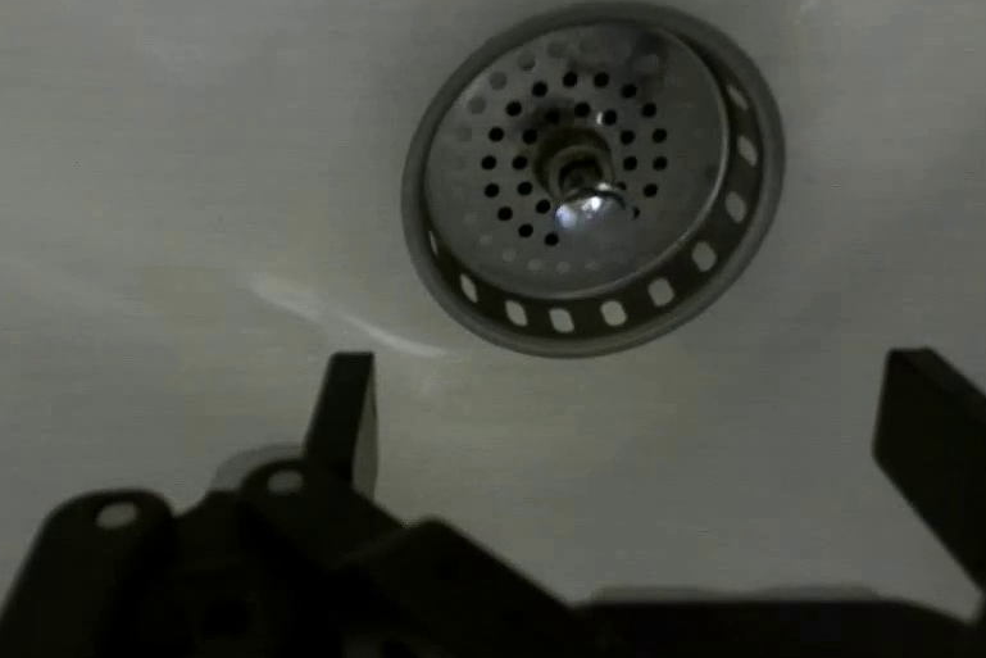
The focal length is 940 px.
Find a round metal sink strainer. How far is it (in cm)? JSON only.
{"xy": [596, 148], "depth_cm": 21.9}
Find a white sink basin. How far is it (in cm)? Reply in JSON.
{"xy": [49, 39], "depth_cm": 21.1}
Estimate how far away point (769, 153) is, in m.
0.22
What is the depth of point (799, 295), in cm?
25.8
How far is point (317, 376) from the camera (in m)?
0.26
